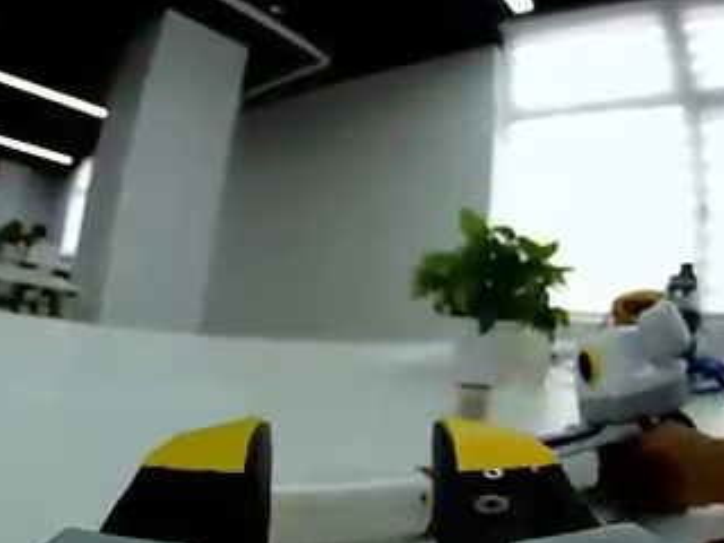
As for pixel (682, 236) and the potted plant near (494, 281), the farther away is pixel (682, 236).
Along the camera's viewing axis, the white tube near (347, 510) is 0.8 ft out.
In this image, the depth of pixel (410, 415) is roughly 2.0 ft.
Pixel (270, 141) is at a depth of 11.7 ft.
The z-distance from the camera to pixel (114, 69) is 9.8 ft.
